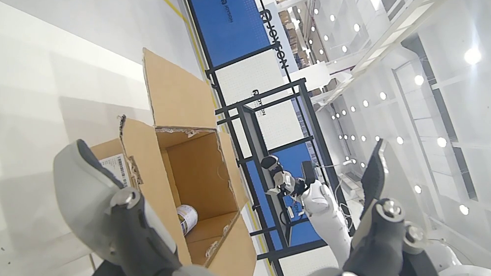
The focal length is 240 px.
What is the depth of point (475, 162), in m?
4.159
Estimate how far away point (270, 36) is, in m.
3.485
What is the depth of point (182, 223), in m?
0.504
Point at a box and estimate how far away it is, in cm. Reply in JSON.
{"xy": [190, 163], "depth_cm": 64.1}
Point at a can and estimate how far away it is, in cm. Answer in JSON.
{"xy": [188, 217], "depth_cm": 53.9}
